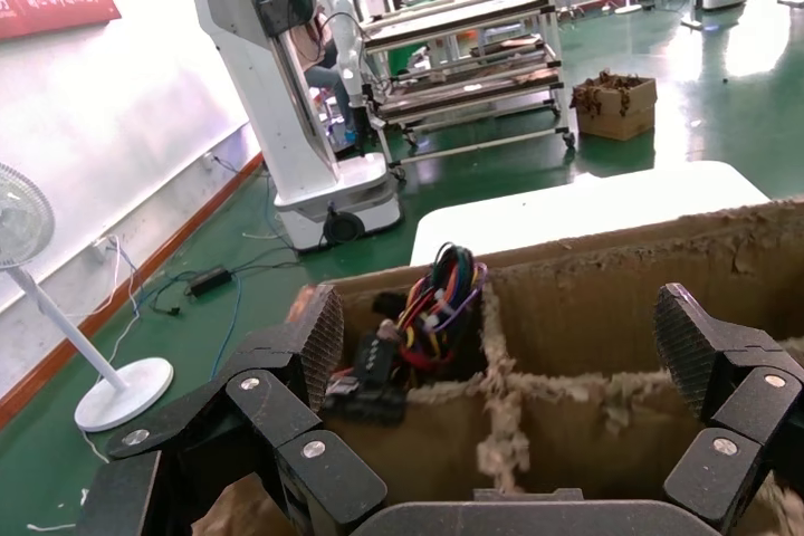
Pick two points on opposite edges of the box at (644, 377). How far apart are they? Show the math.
Actual size ≈ 12.4 cm
Endpoints: (617, 232), (663, 479)
Size in pixels = sqrt((663 - 617)^2 + (479 - 232)^2) = 251 px
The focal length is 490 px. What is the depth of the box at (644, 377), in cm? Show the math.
Distance = focal length * actual size / size in pixels = 490 * 12.4 / 251 = 24.2 cm
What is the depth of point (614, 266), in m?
0.265
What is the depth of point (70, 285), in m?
2.378
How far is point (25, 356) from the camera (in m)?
2.100
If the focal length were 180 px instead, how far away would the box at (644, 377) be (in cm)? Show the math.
Distance = focal length * actual size / size in pixels = 180 * 12.4 / 251 = 8.9 cm
